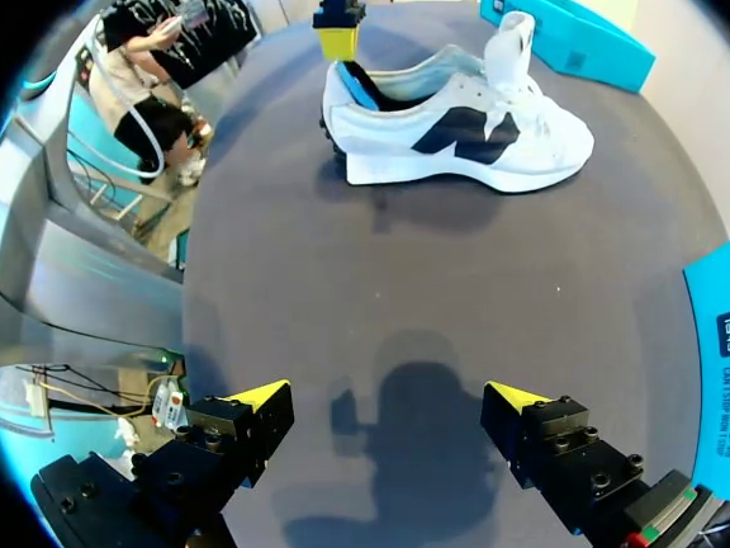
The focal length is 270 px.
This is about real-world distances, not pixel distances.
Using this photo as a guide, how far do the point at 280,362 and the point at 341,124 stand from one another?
0.719 ft

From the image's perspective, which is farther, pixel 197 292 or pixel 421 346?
pixel 197 292

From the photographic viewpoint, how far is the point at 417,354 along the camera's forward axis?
207 millimetres

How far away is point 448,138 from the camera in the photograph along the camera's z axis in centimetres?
20.2

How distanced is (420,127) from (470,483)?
1.006ft

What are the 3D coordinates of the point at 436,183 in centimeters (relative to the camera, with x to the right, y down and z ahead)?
(7.1, -9.3, 25.3)

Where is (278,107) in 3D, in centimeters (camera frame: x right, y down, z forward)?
(-14.7, -27.3, 35.9)

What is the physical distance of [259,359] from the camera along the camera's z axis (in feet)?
0.764

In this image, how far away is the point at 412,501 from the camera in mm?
165

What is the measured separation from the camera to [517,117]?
18.2 cm

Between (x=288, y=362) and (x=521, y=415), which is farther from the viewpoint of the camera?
(x=288, y=362)

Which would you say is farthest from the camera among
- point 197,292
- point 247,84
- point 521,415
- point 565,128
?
point 247,84

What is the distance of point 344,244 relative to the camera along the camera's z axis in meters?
0.251

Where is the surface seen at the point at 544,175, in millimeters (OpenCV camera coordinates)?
(184, -107, 219)

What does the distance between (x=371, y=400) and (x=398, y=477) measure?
75 millimetres

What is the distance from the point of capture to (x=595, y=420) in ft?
0.488

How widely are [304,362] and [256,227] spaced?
158 mm

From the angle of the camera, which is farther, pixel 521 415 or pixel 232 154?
pixel 232 154

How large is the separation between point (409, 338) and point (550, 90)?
0.444m

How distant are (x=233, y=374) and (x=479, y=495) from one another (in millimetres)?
260

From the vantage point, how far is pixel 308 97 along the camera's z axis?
0.350m

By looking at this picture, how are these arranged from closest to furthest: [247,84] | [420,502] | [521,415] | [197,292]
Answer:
[521,415], [420,502], [197,292], [247,84]

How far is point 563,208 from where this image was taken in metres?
0.218
